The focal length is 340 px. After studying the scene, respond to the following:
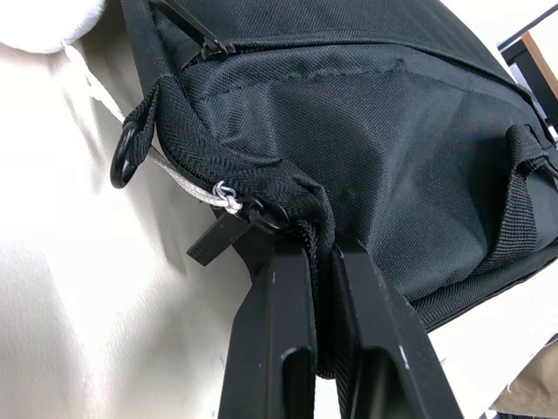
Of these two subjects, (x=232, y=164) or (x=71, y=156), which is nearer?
(x=232, y=164)

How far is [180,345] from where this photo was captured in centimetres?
11.8

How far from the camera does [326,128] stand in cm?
10.7

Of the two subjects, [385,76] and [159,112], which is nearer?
[159,112]

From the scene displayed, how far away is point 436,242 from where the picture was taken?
0.12 meters

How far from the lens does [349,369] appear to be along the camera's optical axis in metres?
0.06

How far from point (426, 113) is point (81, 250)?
0.449 ft

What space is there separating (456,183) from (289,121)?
75 millimetres

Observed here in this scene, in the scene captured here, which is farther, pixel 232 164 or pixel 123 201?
pixel 123 201

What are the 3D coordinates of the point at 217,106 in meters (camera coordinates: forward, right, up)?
(0.097, -0.018, 0.029)

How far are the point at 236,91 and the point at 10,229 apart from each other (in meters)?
0.08

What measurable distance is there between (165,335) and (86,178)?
0.202 ft

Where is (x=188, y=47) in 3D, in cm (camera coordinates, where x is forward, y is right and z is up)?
(10.1, -2.7, 4.8)

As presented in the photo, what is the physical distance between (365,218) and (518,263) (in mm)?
82

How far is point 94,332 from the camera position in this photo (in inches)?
4.15

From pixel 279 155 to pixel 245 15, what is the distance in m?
0.05

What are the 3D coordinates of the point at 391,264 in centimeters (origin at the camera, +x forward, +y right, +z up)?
(10.3, 3.4, -1.7)

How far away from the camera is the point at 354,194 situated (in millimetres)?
102

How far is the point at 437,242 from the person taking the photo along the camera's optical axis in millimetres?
115

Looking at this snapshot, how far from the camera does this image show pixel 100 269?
0.370 feet

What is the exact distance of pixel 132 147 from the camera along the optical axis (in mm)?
86
